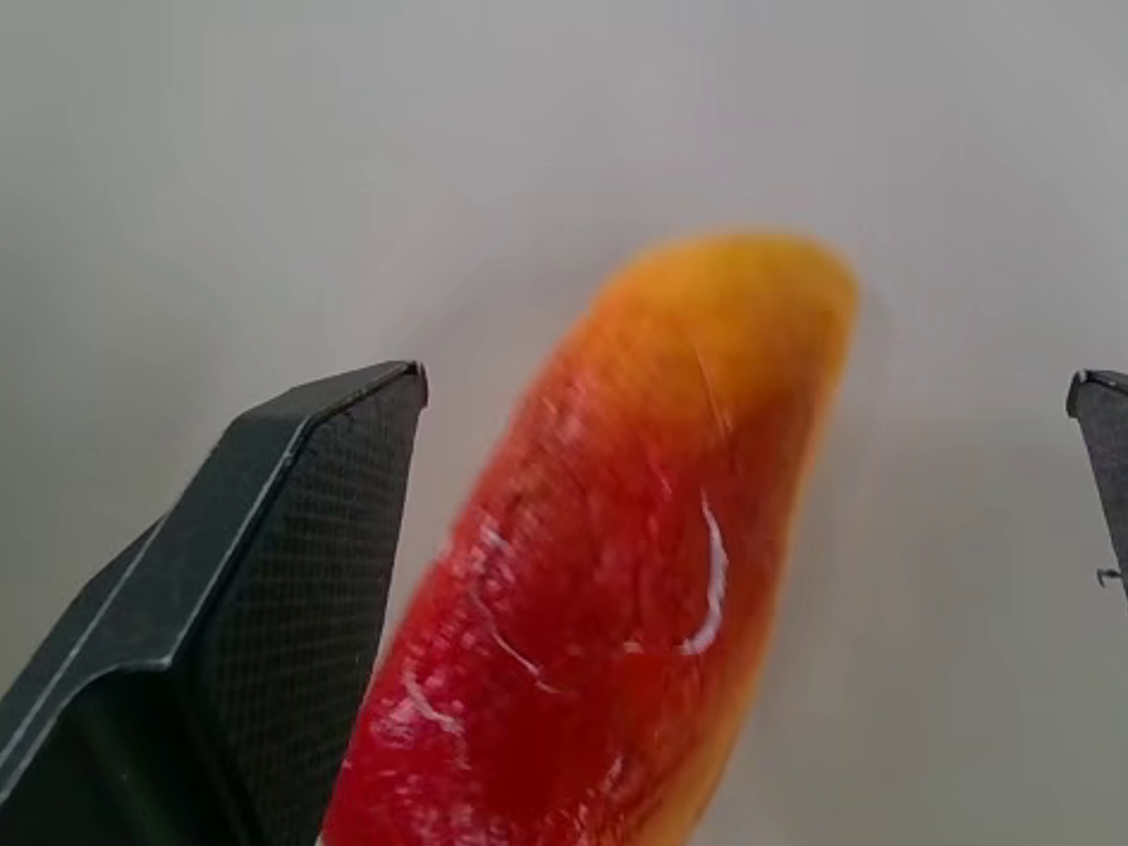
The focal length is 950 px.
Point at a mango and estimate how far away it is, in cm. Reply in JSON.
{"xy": [603, 612], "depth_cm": 12.2}
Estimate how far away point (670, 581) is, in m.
0.125
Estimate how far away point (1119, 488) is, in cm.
9.3
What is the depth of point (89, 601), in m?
0.061
